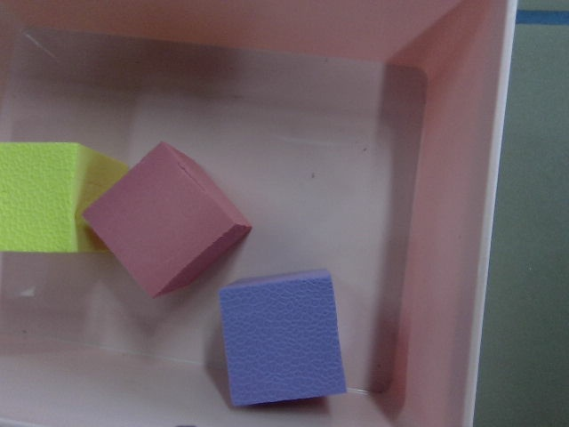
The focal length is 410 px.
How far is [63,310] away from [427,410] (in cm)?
24.0

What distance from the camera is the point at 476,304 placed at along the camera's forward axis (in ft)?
0.568

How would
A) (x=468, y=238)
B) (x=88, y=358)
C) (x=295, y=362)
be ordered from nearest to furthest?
(x=468, y=238) < (x=295, y=362) < (x=88, y=358)

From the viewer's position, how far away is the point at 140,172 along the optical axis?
0.225 m

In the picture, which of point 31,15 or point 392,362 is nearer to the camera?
point 392,362

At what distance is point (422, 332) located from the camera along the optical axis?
0.227 meters

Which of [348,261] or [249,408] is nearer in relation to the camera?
[249,408]

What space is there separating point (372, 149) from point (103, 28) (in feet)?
0.685

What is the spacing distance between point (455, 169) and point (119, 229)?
182 millimetres

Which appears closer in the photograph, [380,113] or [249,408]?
[249,408]

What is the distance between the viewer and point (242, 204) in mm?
282

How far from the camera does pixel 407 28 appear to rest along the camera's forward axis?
0.801ft

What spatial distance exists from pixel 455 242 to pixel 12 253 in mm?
289

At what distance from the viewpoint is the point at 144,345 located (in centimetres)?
27.8

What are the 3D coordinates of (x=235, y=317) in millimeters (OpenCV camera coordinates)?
(-26, 55, 216)

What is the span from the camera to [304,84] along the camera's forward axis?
0.940ft

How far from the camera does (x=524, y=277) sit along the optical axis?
0.883 ft

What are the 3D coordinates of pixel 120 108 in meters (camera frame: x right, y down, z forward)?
(-0.118, -0.074, 0.293)

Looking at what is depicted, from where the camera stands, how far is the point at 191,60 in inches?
11.53

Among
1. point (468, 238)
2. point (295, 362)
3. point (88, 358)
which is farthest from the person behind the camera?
point (88, 358)

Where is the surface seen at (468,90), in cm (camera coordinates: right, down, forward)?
(9.4, -6.3, 21.1)

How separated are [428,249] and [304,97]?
0.132 m

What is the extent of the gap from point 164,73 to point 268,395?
22.4 centimetres
